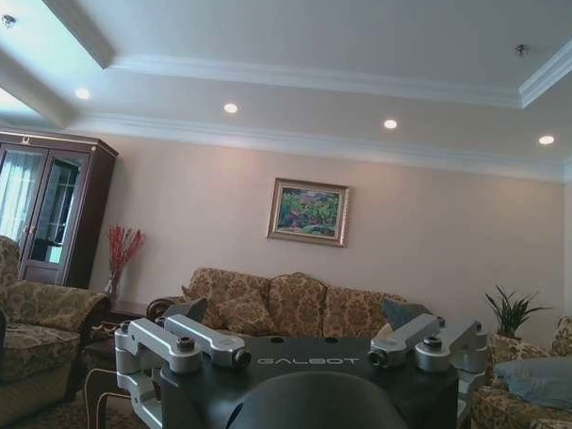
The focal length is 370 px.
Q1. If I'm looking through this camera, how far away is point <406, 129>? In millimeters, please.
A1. 3641 mm

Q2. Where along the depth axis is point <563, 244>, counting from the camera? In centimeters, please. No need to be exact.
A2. 373 cm

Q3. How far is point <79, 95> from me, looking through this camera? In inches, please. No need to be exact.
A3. 149 in

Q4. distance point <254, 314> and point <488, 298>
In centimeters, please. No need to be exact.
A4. 216 cm

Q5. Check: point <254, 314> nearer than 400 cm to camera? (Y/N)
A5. Y

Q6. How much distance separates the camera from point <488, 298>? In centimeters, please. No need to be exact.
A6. 343 cm

